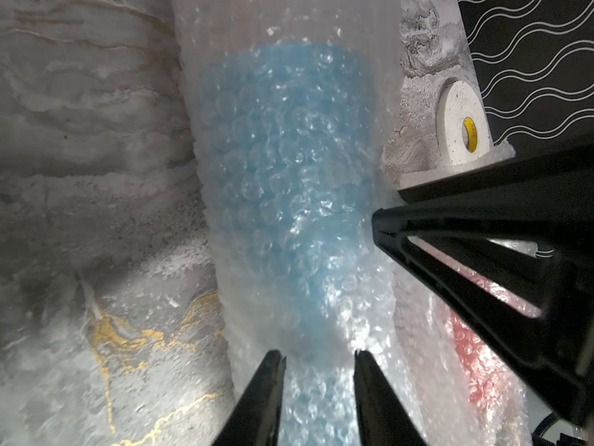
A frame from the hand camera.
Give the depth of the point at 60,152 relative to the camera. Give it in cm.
12.4 centimeters
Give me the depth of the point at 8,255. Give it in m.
0.116 meters
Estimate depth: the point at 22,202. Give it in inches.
4.6 inches
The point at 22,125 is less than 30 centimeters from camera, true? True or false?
True
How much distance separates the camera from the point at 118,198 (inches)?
5.3 inches
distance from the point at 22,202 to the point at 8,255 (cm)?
1.9 centimeters
